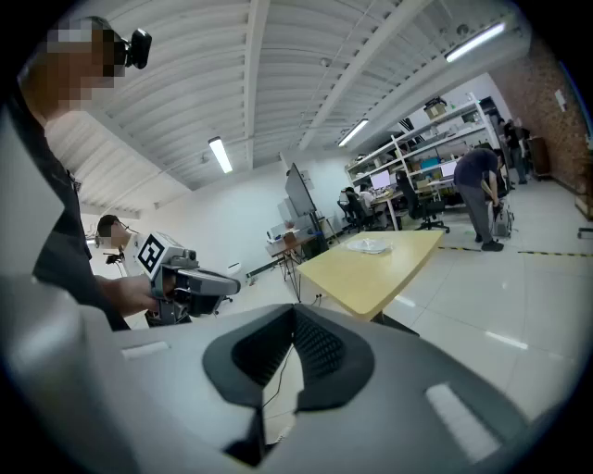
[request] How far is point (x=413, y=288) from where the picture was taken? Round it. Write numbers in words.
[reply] One hundred seven centimetres
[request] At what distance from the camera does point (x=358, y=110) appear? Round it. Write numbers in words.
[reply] Two hundred sixty-six centimetres
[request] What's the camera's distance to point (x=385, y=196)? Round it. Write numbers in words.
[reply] Two hundred fifty-five centimetres
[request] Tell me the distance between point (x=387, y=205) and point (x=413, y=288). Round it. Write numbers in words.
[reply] Two hundred forty-seven centimetres
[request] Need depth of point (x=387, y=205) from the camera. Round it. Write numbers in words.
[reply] Two hundred ninety-five centimetres
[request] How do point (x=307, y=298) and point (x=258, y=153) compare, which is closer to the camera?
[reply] Point (x=307, y=298)
